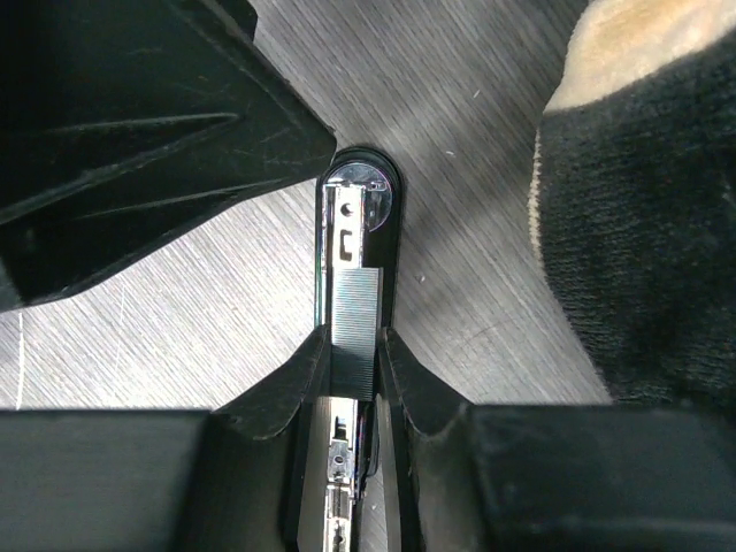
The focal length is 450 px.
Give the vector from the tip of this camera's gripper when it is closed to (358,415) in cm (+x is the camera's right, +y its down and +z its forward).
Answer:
(0.1, 4.0, 4.4)

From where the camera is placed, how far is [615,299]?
0.312 ft

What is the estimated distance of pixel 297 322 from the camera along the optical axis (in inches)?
8.33

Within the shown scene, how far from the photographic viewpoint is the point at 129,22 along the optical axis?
64 millimetres

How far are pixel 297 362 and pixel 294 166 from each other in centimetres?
5.0

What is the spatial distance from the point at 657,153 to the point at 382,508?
208mm

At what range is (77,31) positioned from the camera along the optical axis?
0.199 feet

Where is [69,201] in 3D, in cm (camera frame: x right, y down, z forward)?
(-5.2, -1.4, 8.0)

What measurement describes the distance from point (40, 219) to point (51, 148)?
0.016 m

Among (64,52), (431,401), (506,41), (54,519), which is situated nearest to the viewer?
(54,519)

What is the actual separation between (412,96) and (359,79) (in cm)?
2.3

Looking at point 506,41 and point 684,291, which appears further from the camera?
point 506,41

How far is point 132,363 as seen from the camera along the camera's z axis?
0.748 feet

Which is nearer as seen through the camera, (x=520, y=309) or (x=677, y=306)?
(x=677, y=306)

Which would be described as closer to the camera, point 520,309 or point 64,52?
point 64,52

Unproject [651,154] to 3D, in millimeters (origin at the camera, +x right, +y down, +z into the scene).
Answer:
(53, -23, 82)

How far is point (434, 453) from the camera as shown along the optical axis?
48 millimetres

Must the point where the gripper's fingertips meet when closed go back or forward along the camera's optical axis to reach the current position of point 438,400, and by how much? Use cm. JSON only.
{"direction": "back", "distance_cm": 6.5}

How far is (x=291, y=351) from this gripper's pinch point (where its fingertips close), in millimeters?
75

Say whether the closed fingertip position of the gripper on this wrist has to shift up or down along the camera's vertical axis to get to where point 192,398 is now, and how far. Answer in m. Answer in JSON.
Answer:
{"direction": "down", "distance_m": 0.042}

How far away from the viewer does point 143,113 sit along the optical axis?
0.253 ft

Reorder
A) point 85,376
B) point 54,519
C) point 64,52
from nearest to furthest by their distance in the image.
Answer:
point 54,519 < point 64,52 < point 85,376

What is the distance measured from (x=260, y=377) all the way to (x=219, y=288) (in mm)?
48

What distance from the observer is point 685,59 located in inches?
3.00

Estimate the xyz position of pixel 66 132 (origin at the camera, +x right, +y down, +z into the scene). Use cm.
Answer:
(-4.7, -2.4, 7.1)

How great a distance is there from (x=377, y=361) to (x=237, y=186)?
6.1cm

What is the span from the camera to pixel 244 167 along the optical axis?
0.106 metres
